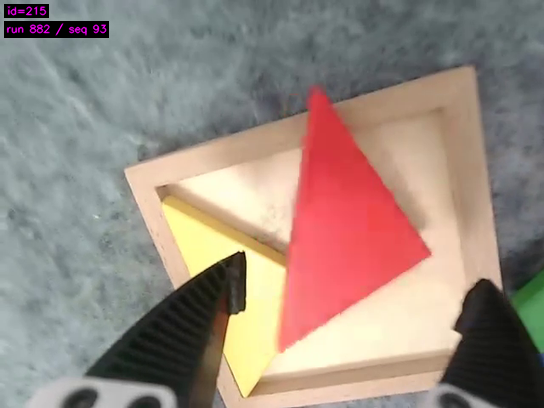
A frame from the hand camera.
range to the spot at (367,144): 13.8 cm
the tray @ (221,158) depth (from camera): 14.5 cm
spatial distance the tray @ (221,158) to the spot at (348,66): 5.5 cm
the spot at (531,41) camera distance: 11.9 cm
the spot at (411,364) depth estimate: 16.5 cm
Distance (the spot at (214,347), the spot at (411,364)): 10.6 cm
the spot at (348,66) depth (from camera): 13.1 cm
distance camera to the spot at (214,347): 9.7 cm
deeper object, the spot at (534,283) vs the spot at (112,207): the spot at (112,207)
